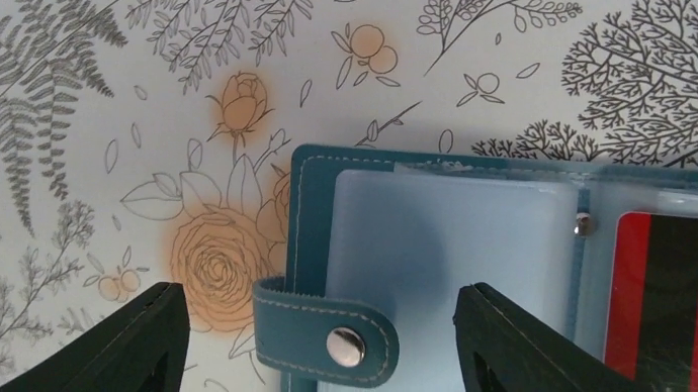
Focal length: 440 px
What depth would a depth sensor at the camera report for the teal card holder at (419,224)? I need it in millimetres. Answer: approximately 107 mm
Is the robot's tool lined up with the teal card holder at (419,224), allowing 49 mm of error? Reply YES or NO. Answer: YES
Work out how far left or right the sleeved red card at (672,336) is from the claw. I need it in millimetres. Answer: right: 82 mm
What's the vertical misalignment between the gripper heading and the sleeved red card at (672,336), seen in the wrist cam? I need it in millimetres. Answer: down: 12 mm
